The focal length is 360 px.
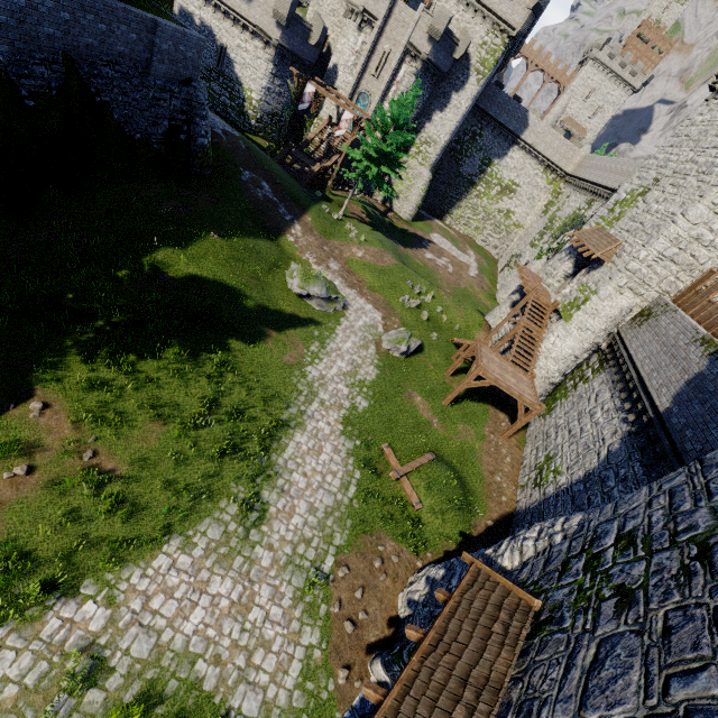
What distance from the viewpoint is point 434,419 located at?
19.1 m

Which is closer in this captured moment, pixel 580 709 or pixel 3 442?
pixel 580 709

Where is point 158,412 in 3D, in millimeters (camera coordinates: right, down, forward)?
(-6546, 1742, 11734)

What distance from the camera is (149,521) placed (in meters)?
9.53

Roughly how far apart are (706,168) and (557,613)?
2318cm

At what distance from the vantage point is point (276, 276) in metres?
21.0

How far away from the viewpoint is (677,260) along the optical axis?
18391 millimetres

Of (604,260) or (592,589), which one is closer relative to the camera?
(592,589)

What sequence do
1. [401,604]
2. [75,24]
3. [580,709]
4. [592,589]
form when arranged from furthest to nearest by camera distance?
[75,24], [401,604], [592,589], [580,709]

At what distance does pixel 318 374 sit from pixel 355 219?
21660 millimetres

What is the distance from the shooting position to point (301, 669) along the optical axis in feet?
29.5

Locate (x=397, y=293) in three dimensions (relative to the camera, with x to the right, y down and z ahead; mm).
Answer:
(2975, -5044, 27594)

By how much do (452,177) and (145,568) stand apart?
176 feet

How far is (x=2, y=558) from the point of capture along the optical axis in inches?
297

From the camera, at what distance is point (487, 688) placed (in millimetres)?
5348

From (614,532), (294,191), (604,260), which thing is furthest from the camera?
(294,191)

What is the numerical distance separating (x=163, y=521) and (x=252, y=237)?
1635 cm

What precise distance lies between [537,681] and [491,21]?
48471 millimetres

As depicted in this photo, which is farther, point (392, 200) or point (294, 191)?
point (392, 200)

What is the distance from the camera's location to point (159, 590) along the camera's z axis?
866 centimetres

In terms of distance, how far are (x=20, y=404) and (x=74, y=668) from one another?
6.69 m

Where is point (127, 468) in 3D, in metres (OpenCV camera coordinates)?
(-6.54, 3.09, 10.13)

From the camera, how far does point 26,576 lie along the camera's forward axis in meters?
7.68
